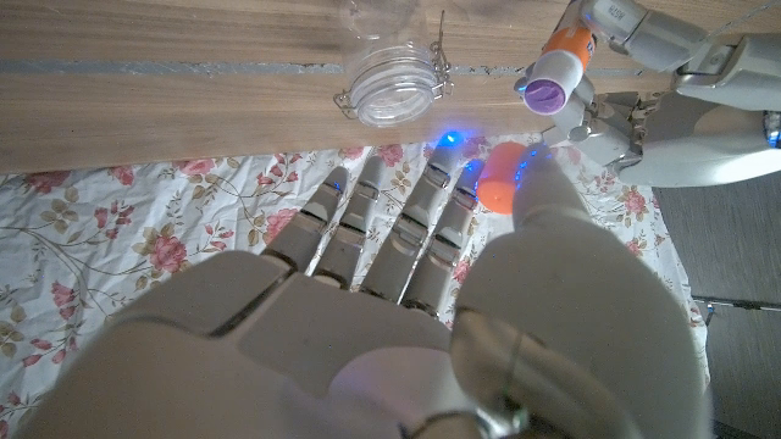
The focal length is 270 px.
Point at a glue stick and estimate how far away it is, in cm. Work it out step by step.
Pixel: (568, 50)
Endpoints: (543, 49), (583, 71)
Span in pixels = sqrt((583 - 543)**2 + (71 - 49)**2) = 46 px
Physical span ~ 2.7 cm
Distance = focal length * physical span / span in pixels = 270 * 2.7 / 46 = 15.8 cm
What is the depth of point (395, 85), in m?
0.21
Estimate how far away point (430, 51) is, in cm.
21.9
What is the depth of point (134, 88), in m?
0.28
